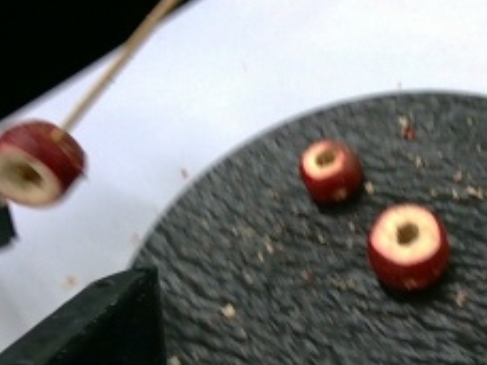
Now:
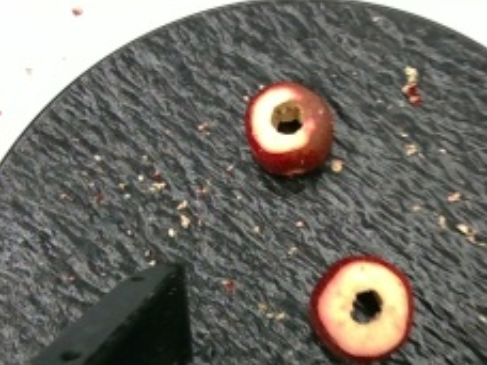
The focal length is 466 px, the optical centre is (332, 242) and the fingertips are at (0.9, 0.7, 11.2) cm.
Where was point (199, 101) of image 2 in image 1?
[268, 187]
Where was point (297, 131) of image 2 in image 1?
[334, 160]
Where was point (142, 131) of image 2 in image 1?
[230, 213]
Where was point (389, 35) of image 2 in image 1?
[383, 110]
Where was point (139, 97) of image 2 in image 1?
[227, 195]
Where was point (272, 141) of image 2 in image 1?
[319, 173]
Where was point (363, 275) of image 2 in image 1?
[398, 214]
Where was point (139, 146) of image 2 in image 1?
[229, 221]
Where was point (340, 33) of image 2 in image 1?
[350, 120]
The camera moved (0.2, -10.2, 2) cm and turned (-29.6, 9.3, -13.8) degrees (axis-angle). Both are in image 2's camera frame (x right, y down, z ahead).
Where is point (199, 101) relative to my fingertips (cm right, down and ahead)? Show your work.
Same point in image 1: (268, 187)
Lens distortion: small
With the camera's turn undone = (268, 187) rotated by (29.6, -9.3, 13.8) degrees = (216, -138)
Disparity in y = -138 - 101 = -239 px
Pixels from centre = -138 - 242 = -380 px
Depth = (focal length * move down - pixels from centre * move ahead) / disparity = (466 * (-10.2) - (-380) * 2) / (-239) = (-4753.2 - (-760)) / (-239) = -3993.2 / (-239) = 16.7 cm
Right of the camera = (x - centre x) * depth / focal length = (199 - 332) * 16.7 / 466 = -4.8 cm
Down from the camera = (y - centre y) * depth / focal length = (101 - 242) * 16.7 / 466 = -5.1 cm
Offset = (right, down, depth) - fingertips = (-4.8, -5.1, 16.7) - (0.9, 0.7, 11.2) = (-5.7, -5.8, 5.5) cm
Between the fingers? no
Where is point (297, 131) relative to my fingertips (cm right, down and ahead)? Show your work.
Same point in image 1: (334, 160)
Lens distortion: small
With the camera's turn undone = (334, 160) rotated by (29.6, -9.3, 13.8) degrees = (307, -150)
Disparity in y = -150 - 131 = -281 px
Pixels from centre = -150 - 242 = -392 px
Depth = (focal length * move down - pixels from centre * move ahead) / disparity = (466 * (-10.2) - (-392) * 2) / (-281) = (-4753.2 - (-784)) / (-281) = -3969.2 / (-281) = 14.1 cm
Right of the camera = (x - centre x) * depth / focal length = (297 - 332) * 14.1 / 466 = -1.1 cm
Down from the camera = (y - centre y) * depth / focal length = (131 - 242) * 14.1 / 466 = -3.4 cm
Offset = (right, down, depth) - fingertips = (-1.1, -3.4, 14.1) - (0.9, 0.7, 11.2) = (-2.0, -4.1, 2.9) cm
Between the fingers? no
